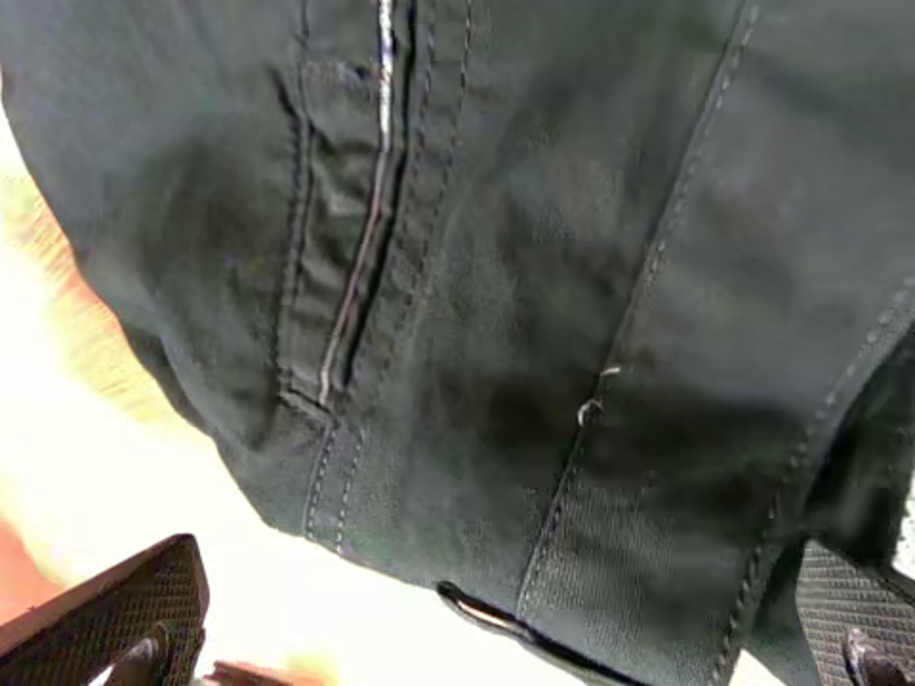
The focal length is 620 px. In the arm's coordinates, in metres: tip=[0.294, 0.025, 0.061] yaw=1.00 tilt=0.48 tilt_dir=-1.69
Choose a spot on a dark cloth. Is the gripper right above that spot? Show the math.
Dark cloth: at (542, 473)
Spot straight below the gripper: (584, 441)
Error right in the image ≈ -0.007 m
Error up in the image ≈ -0.008 m
Image right, in the arm's axes = (cos(yaw), sin(yaw)) = (cos(1.00), sin(1.00)) = (0.540, 0.841)
Image up, in the arm's axes = (-sin(yaw), cos(yaw)) = (-0.841, 0.540)
Move = error right · image right + error up · image up = -0.007 · (0.540, 0.841) + (-0.008) · (-0.841, 0.540) = (0.003, -0.010) m
New position = tip + move = (0.294, 0.025) + (0.003, -0.010) = (0.297, 0.015) m
Length of the move = √(0.003² + (-0.010)²) = 0.010 m
Lined up (within 0.02 m)? 0.010 < 0.02, so yes
